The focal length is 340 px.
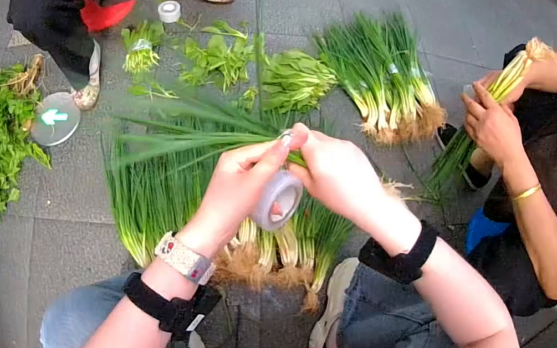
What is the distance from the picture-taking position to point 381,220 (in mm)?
325

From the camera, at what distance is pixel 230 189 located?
307 mm

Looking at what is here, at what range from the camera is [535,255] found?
42.5cm

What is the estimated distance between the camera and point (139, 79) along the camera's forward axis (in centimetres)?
89.2

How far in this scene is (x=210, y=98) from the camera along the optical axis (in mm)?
926

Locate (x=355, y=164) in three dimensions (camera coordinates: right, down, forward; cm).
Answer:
(8.0, -0.9, 34.6)

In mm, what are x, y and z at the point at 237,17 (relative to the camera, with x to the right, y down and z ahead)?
(-124, -522, 1047)

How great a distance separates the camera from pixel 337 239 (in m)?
0.834

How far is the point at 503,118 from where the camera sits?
501 millimetres

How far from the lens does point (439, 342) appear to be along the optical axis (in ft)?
1.152

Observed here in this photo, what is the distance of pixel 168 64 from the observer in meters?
0.944

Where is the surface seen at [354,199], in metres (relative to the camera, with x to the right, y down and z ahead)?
(0.076, 0.025, 0.333)

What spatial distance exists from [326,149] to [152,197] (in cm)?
56.2
